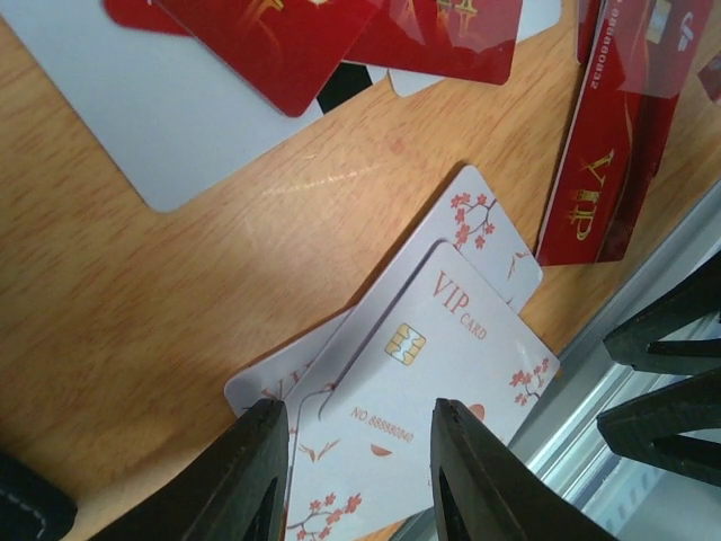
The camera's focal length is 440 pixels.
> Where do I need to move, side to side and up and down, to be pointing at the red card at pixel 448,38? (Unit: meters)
right 0.019 meters and up 0.075 meters
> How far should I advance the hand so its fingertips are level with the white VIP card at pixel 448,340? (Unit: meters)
0.032 meters
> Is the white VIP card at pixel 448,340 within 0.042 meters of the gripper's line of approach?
yes
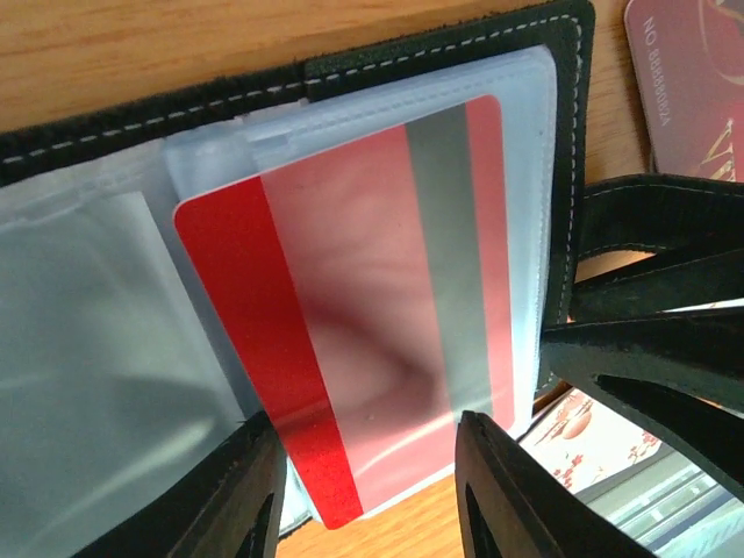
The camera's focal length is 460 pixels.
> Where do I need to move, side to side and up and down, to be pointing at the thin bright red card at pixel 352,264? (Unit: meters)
left 0.003 meters and up 0.040 meters
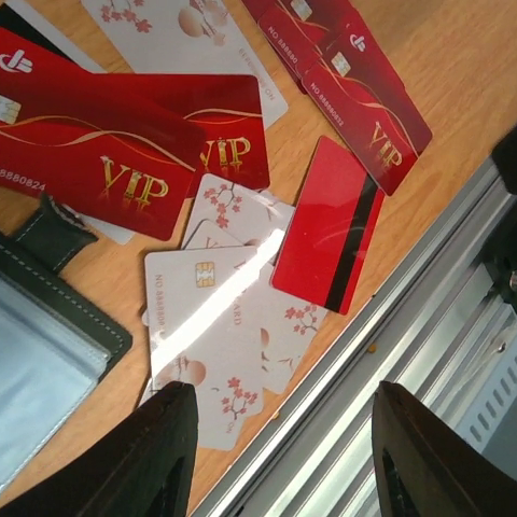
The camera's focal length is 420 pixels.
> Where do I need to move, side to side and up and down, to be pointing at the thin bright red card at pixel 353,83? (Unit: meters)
right 0.035 meters and up 0.056 meters
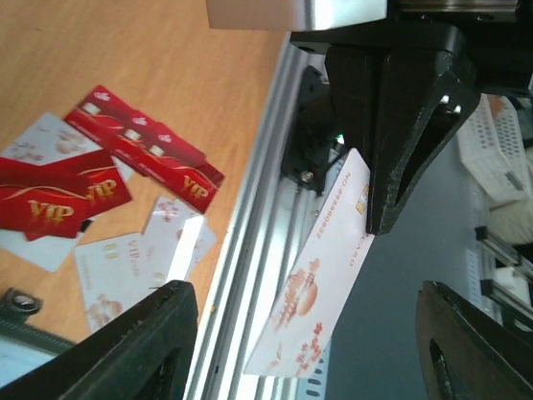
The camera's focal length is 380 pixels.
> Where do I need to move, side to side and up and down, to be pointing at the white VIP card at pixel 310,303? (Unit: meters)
right 0.001 meters and down 0.036 meters
